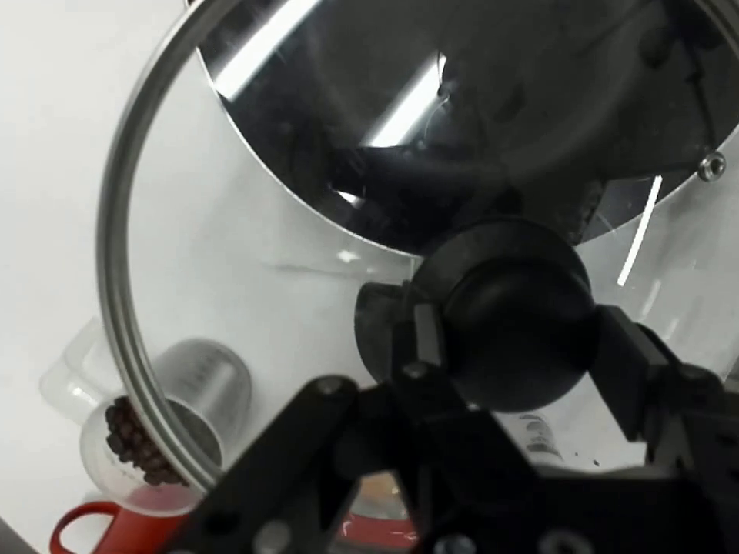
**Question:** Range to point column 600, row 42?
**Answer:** 7.4 inches

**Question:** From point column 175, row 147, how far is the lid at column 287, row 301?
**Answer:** 4.6 inches

